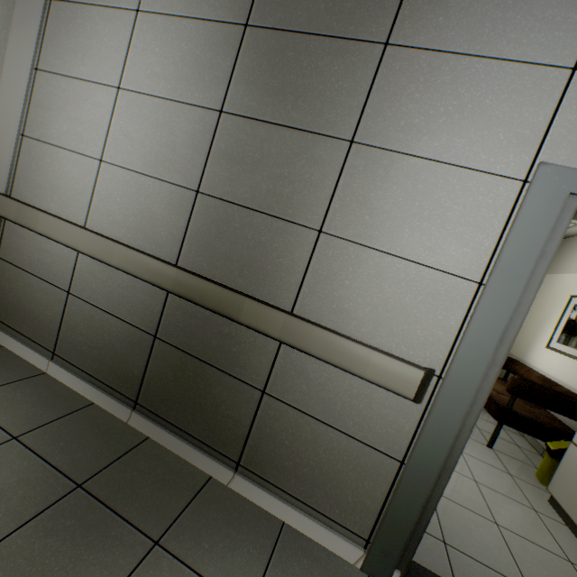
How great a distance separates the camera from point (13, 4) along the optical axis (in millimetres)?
2197

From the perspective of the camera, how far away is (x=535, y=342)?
491 centimetres

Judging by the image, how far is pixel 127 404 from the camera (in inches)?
78.4

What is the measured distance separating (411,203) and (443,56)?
697 mm

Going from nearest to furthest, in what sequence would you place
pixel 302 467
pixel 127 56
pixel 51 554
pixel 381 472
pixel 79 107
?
pixel 51 554
pixel 381 472
pixel 302 467
pixel 127 56
pixel 79 107

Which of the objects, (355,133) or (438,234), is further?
(355,133)

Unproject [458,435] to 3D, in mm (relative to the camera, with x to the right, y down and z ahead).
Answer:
(825, 716, 1401)

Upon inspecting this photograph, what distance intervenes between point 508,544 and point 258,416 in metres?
2.11

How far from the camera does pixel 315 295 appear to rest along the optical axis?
1589 mm

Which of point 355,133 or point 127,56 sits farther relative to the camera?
point 127,56

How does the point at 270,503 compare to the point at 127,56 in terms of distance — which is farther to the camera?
the point at 127,56

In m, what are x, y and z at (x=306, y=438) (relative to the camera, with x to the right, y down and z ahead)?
(0.10, 0.85, 1.63)

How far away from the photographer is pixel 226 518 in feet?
5.12

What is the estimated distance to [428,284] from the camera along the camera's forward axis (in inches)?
56.1

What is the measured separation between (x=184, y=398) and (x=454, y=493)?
2.39 metres

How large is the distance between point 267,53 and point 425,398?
2.05 meters

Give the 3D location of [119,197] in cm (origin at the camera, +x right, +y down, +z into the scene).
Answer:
(-115, -61, 196)

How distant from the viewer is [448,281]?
1398 millimetres

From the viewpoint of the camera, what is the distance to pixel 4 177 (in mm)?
2240

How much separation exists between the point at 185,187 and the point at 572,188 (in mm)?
1955

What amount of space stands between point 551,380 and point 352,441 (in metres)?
4.22

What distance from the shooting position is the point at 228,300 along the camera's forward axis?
1.69 metres

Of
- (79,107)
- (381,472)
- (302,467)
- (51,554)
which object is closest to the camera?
(51,554)
